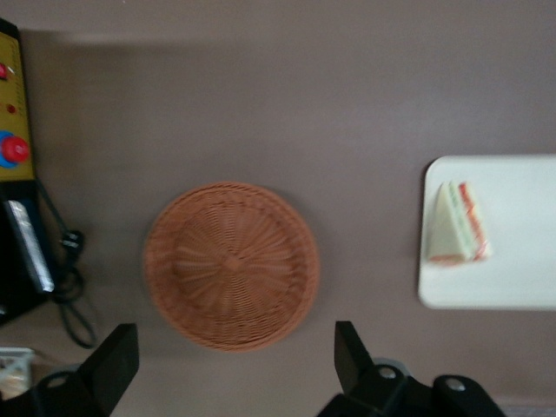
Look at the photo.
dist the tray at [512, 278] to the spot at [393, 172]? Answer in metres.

0.285

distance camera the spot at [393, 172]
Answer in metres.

0.577

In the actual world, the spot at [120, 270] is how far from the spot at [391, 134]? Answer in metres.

0.545

